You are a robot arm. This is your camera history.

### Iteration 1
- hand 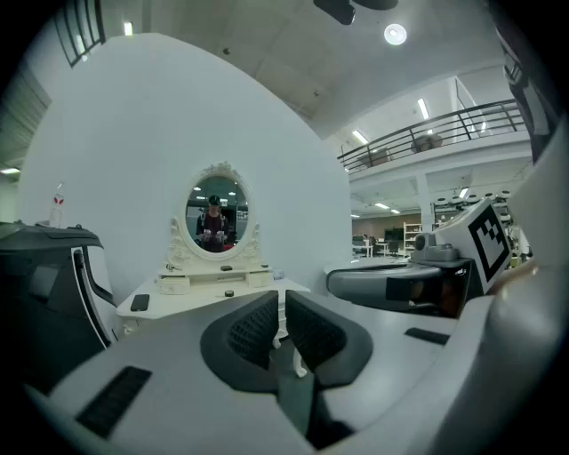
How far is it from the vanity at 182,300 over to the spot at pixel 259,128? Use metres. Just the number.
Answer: 1.438

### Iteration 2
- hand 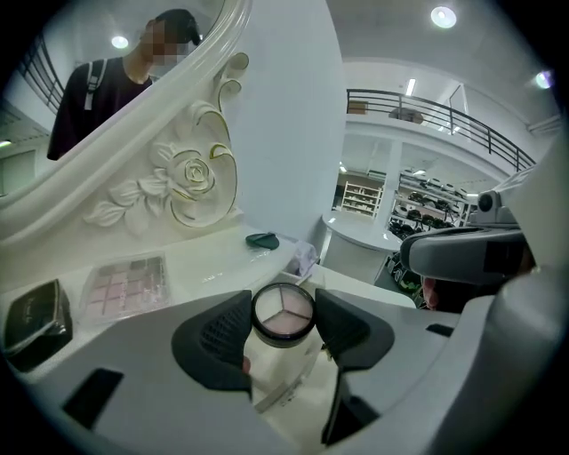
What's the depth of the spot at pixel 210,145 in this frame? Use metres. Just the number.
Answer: 0.171
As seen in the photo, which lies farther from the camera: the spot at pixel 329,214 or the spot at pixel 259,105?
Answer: spot at pixel 329,214
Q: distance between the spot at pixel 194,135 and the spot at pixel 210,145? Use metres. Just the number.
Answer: 0.029
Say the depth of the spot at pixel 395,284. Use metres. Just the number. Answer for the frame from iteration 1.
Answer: 0.083
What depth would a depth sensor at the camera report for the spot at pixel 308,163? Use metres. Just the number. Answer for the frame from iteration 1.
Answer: 1.440
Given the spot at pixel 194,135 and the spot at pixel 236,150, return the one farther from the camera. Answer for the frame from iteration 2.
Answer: spot at pixel 236,150
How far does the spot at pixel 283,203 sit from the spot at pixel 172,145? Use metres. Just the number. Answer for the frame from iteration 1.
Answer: 1.011
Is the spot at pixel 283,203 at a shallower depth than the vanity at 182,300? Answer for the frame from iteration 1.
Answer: Nope.
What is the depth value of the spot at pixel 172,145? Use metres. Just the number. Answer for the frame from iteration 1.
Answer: 0.720
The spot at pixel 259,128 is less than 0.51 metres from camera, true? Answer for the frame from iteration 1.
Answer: Nope.
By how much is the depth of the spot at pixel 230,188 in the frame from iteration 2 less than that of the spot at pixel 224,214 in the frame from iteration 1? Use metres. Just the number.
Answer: 0.738
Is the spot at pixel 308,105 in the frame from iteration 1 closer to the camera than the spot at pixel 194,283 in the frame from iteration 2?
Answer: Nope.
